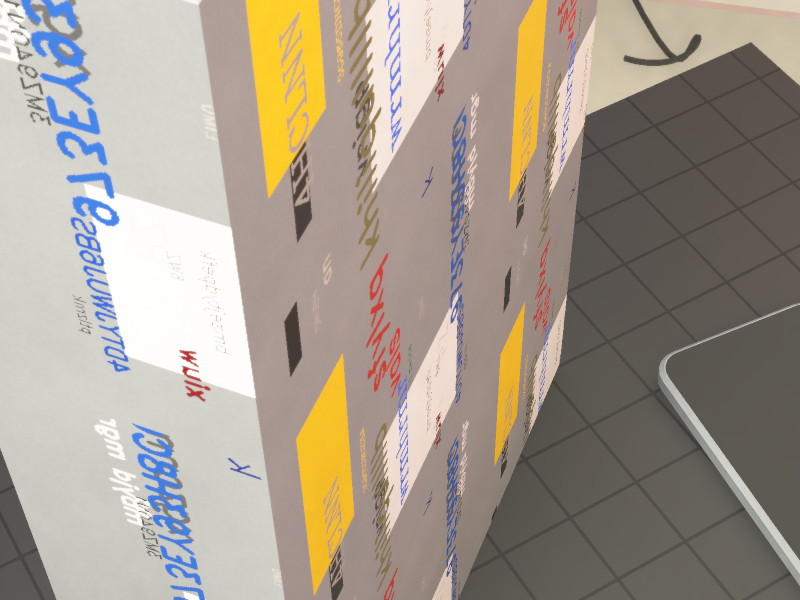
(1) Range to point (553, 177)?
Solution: Roughly 45.0 centimetres.
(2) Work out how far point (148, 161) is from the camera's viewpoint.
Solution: It's 22.3 centimetres away.
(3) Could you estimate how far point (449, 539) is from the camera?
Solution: Maybe 45.9 centimetres.
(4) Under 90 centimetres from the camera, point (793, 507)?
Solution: Yes.
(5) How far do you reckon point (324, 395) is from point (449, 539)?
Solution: approx 17.4 centimetres
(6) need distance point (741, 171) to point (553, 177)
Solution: Around 19.7 centimetres, point to point.
